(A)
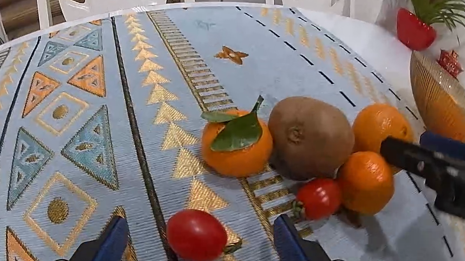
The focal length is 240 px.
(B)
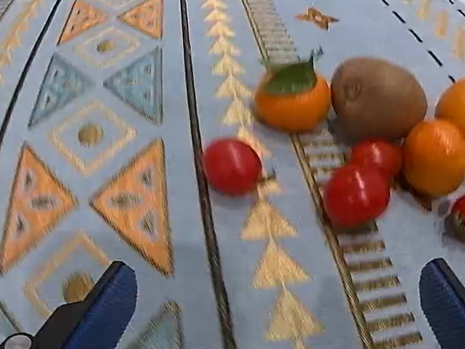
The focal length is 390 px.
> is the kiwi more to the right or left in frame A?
Right
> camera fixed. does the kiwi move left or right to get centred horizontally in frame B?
Left
